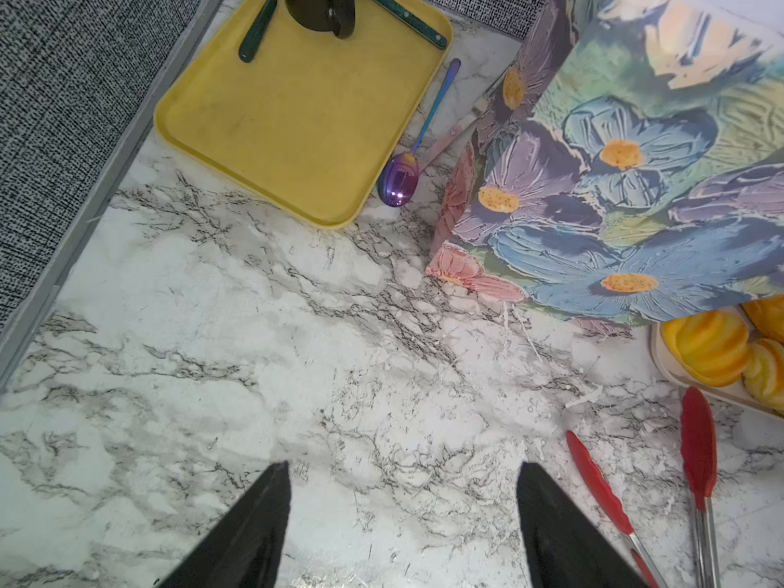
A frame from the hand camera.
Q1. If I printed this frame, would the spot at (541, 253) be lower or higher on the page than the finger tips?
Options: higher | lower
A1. higher

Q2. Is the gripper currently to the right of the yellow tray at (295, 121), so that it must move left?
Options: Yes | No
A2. Yes

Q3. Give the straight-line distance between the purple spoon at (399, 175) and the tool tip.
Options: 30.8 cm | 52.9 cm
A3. 30.8 cm

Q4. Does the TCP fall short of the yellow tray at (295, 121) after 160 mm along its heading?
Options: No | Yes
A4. Yes

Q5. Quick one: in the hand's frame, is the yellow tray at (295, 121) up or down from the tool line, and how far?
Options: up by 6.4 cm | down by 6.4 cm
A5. up by 6.4 cm

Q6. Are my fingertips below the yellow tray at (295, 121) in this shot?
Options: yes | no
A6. yes

